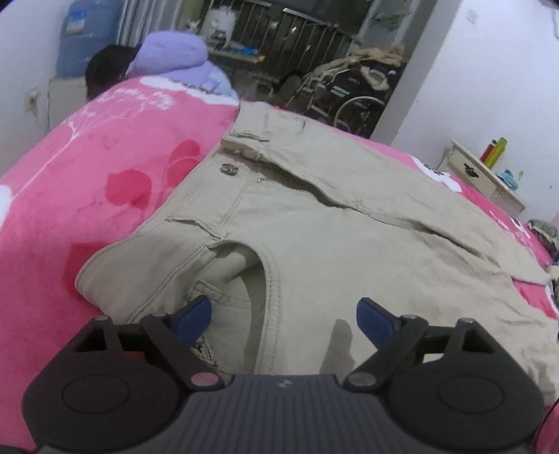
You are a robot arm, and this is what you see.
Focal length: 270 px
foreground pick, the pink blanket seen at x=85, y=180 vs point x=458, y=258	pink blanket seen at x=85, y=180
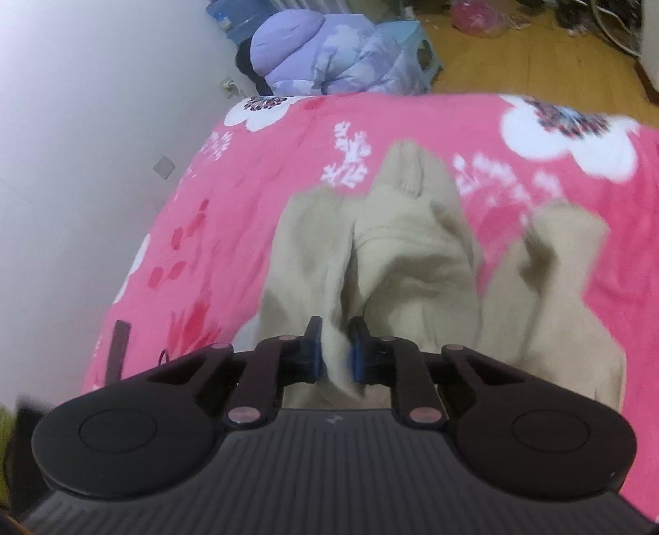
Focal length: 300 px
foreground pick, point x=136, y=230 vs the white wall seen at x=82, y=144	white wall seen at x=82, y=144
